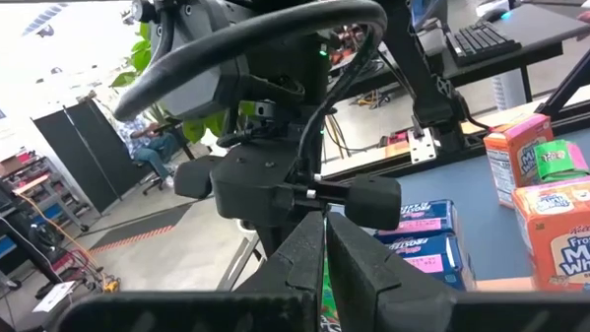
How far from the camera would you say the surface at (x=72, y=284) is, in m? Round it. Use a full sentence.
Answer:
From the viewpoint of this photo, the surface at (x=72, y=284) is 2.80 m away.
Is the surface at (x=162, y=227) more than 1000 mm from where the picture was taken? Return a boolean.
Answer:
true
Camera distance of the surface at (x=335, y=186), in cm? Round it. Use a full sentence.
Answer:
The camera is separated from the surface at (x=335, y=186) by 25 cm.
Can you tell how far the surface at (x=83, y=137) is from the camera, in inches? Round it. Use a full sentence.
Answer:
The distance between the lens and the surface at (x=83, y=137) is 189 in.
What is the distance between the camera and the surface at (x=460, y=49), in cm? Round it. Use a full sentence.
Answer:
The distance from the camera to the surface at (x=460, y=49) is 98 cm.
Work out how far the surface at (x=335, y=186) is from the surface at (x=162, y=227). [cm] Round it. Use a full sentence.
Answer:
The real-world distance between the surface at (x=335, y=186) and the surface at (x=162, y=227) is approximately 366 cm.
